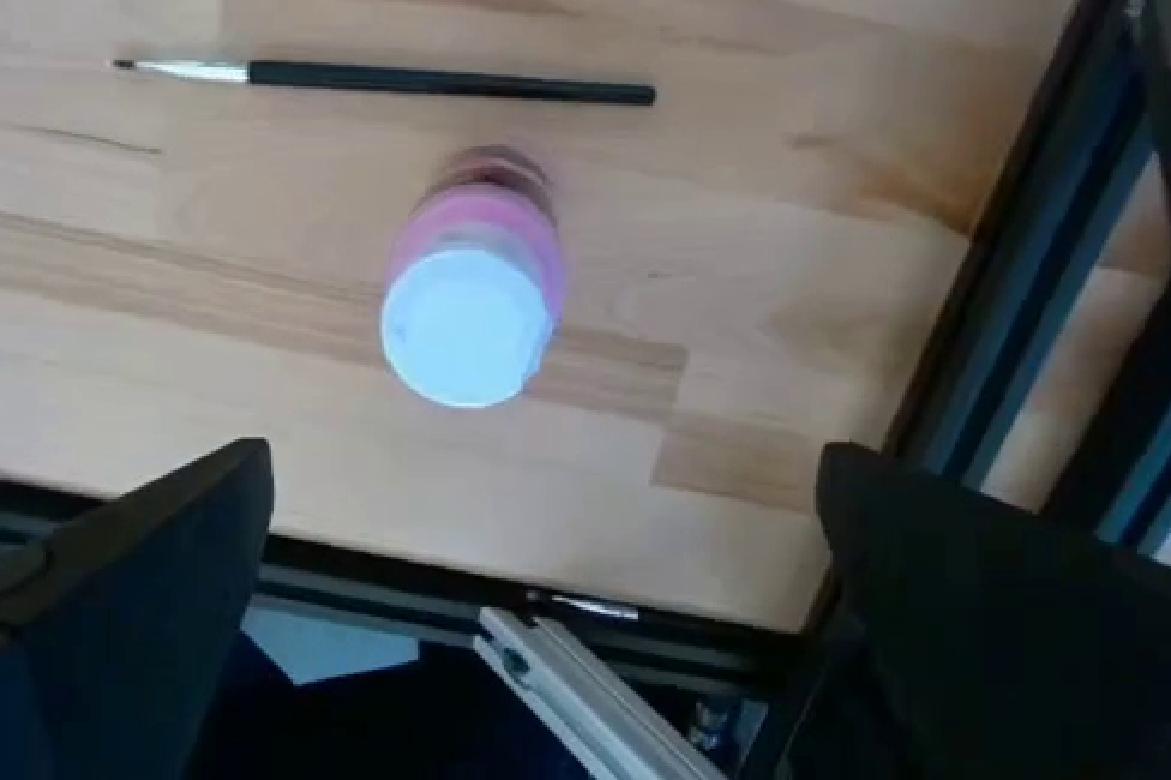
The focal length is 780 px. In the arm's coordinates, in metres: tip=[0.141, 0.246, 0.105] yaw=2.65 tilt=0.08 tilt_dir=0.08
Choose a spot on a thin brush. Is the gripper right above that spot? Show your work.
Thin brush: at (413, 82)
Going straight down, the gripper lands at: (549, 241)
Gap right in the image ≈ -0.036 m
Gap up in the image ≈ 0.042 m
Image right, in the arm's axes = (cos(yaw), sin(yaw)) = (cos(2.65), sin(2.65)) = (-0.882, 0.472)
Image up, in the arm's axes = (-sin(yaw), cos(yaw)) = (-0.472, -0.882)
Move = gap right × image right + gap up × image up = -0.036 × (-0.882, 0.472) + 0.042 × (-0.472, -0.882) = (0.012, -0.054) m
Target = tip + move = (0.141, 0.246) + (0.012, -0.054) = (0.153, 0.192) m
Length of the move = √(0.012² + (-0.054)²) = 0.055 m
Lined up (within 0.02 m)? 0.055 ≥ 0.02, so no
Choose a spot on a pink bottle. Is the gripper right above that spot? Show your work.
Pink bottle: at (466, 298)
Going straight down, the gripper lands at: (549, 241)
Gap right in the image ≈ -0.014 m
Gap up in the image ≈ 0.018 m (as if seen from straight overhead; perspective puts the point's pixel below the landing spot)
Image right, in the arm's axes = (cos(yaw), sin(yaw)) = (cos(2.65), sin(2.65)) = (-0.882, 0.472)
Image up, in the arm's axes = (-sin(yaw), cos(yaw)) = (-0.472, -0.882)
Move = gap right × image right + gap up × image up = -0.014 × (-0.882, 0.472) + 0.018 × (-0.472, -0.882) = (0.004, -0.022) m
Target = tip + move = (0.141, 0.246) + (0.004, -0.022) = (0.145, 0.224) m
Length of the move = √(0.004² + (-0.022)²) = 0.022 m
Lined up (within 0.02 m)? 0.022 ≥ 0.02, so no
